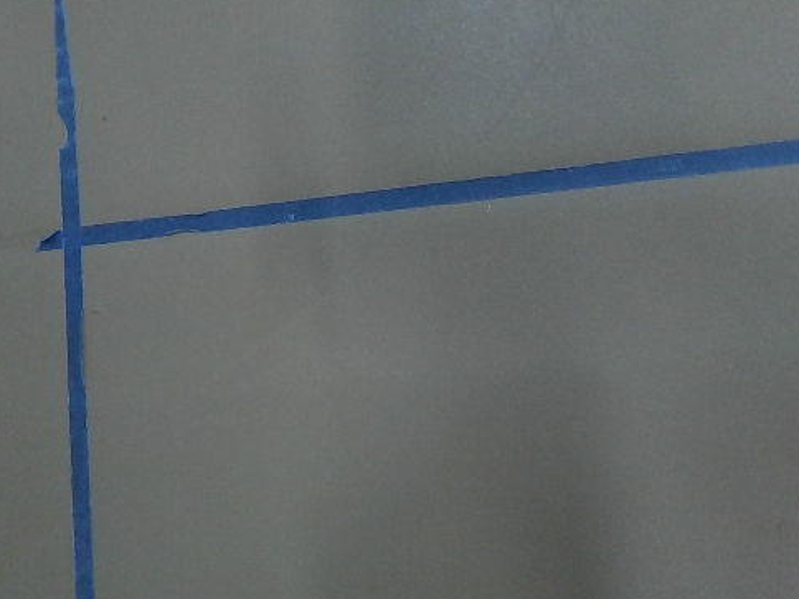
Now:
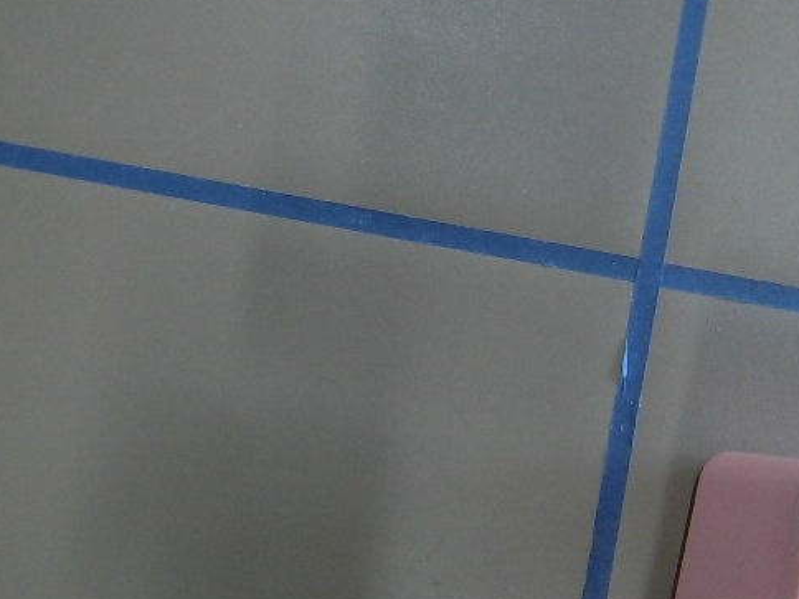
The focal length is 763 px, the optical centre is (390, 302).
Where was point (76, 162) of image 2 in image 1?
[388, 195]
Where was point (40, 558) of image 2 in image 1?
[463, 558]
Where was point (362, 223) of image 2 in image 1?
[673, 169]
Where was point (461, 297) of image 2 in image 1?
[796, 210]
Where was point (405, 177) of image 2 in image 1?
[701, 113]
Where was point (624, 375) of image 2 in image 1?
out of view
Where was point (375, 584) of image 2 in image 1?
[795, 508]
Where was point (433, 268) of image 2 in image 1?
[758, 190]
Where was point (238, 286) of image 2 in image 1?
[571, 262]
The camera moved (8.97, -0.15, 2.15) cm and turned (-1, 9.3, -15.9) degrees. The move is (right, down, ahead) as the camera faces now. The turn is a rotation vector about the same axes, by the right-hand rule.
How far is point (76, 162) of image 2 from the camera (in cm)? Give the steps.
Same point in image 1: (388, 195)
Lens distortion: small
With the camera's turn undone = (388, 195) rotated by (1, -9.3, 15.9) degrees = (296, 167)
Disparity in x = 296 - 76 = 220 px
Pixels from centre = 296 - 390 = -94 px
Depth = (focal length · move right - pixels from centre · move ahead) / disparity = (763 · 8.97 - (-94) · 2.15) / 220 = (6844.11 - (-202.1)) / 220 = 7046.21 / 220 = 32.0 cm
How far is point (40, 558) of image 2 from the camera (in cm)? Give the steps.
Same point in image 1: (463, 558)
Lens distortion: small
With the camera's turn undone = (463, 558) rotated by (1, -9.3, 15.9) degrees = (269, 538)
Disparity in x = 269 - 40 = 229 px
Pixels from centre = 269 - 390 = -121 px
Depth = (focal length · move right - pixels from centre · move ahead) / disparity = (763 · 8.97 - (-121) · 2.15) / 229 = (6844.11 - (-260.15)) / 229 = 7104.26 / 229 = 31.0 cm
